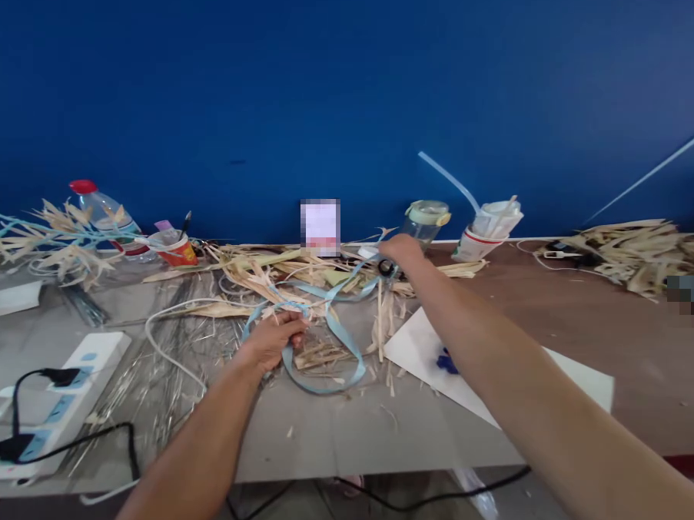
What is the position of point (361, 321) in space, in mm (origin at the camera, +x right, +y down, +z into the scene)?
(21, 139, 420)

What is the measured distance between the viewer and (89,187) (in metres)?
0.326

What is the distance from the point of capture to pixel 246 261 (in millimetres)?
423

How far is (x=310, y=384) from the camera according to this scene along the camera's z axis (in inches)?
12.54

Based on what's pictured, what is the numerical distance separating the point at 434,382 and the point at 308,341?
0.609 ft

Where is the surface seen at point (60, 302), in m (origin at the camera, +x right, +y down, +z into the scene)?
(-0.525, 0.104, 0.356)

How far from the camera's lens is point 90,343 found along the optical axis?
28.4 cm

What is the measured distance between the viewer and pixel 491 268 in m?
0.581

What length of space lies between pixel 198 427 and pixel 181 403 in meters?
0.076

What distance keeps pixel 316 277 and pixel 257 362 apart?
243 mm

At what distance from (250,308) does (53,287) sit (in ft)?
1.353

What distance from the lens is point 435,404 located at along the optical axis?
0.330 metres

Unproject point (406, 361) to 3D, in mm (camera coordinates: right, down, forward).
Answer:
(82, 196, 372)

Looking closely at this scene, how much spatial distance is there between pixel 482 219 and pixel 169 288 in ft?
2.008

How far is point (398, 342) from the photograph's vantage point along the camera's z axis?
1.302 ft

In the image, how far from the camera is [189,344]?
0.336 metres

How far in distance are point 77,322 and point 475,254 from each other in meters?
0.762

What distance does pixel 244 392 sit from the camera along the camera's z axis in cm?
25.8
